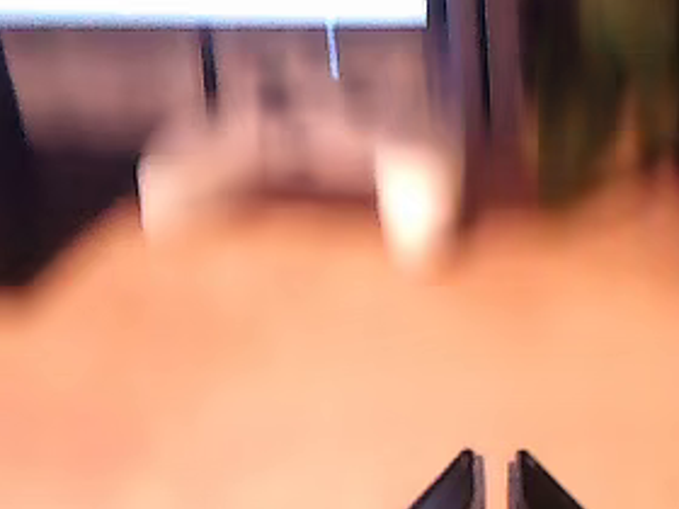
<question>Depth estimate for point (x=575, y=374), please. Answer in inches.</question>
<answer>13.8</answer>
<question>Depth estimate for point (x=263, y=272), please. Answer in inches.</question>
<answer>17.1</answer>
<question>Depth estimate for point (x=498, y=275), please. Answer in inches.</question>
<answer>16.1</answer>
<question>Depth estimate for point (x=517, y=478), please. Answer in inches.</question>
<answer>4.7</answer>
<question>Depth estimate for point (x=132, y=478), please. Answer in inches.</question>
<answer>13.4</answer>
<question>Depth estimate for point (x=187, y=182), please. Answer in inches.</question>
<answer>20.2</answer>
